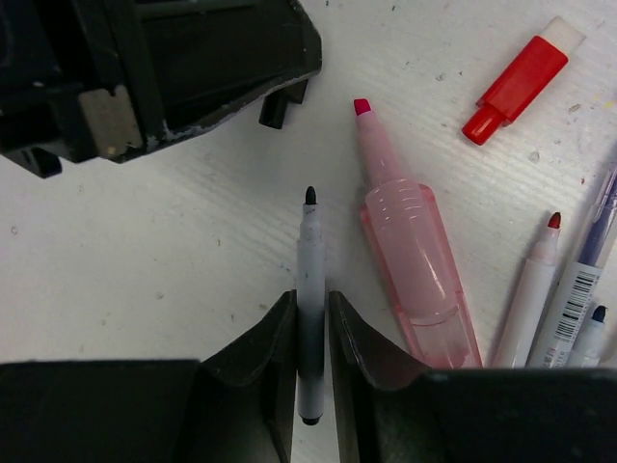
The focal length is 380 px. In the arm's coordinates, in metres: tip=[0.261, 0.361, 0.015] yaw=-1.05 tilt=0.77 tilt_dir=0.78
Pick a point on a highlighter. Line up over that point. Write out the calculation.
Highlighter: pixel (399, 214)
Spot straight below the gripper: (314, 280)
Gap right in the picture ≈ 0.033 m
Gap up in the picture ≈ 0.029 m
Picture right, in the arm's axes = (cos(yaw), sin(yaw)) = (cos(-1.05), sin(-1.05)) = (0.498, -0.867)
Picture up, in the arm's axes = (-sin(yaw), cos(yaw)) = (0.867, 0.498)
Move = gap right * picture right + gap up * picture up = 0.033 * (0.498, -0.867) + 0.029 * (0.867, 0.498) = (0.042, -0.014) m
Goal = tip + move = (0.261, 0.361) + (0.042, -0.014) = (0.303, 0.347) m
Distance to move = sqrt(0.042^2 + (-0.014)^2) = 0.044 m
Already lined up (within 0.02 m)? 0.044 >= 0.02, so no
